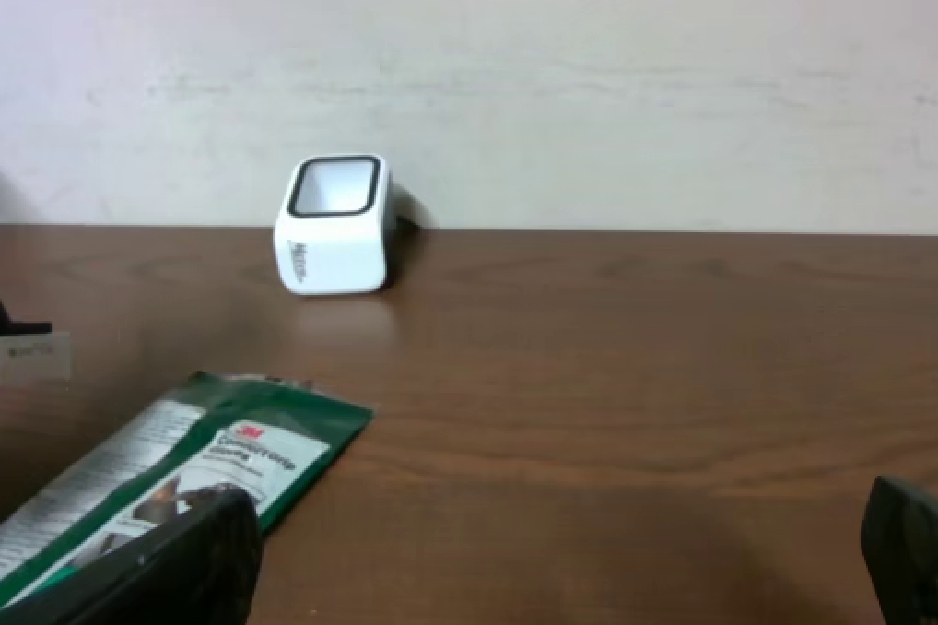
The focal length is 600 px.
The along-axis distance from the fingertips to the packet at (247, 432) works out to 8 in.
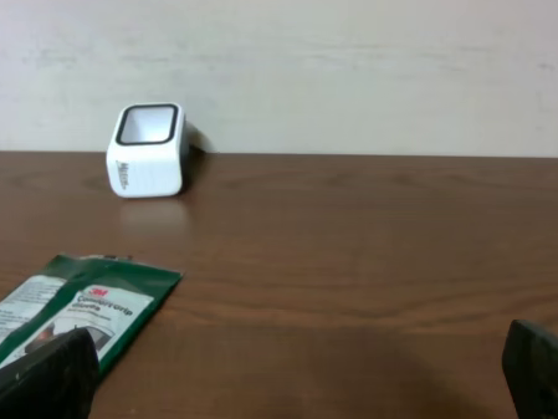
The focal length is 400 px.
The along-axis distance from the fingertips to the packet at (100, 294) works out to 8 in.
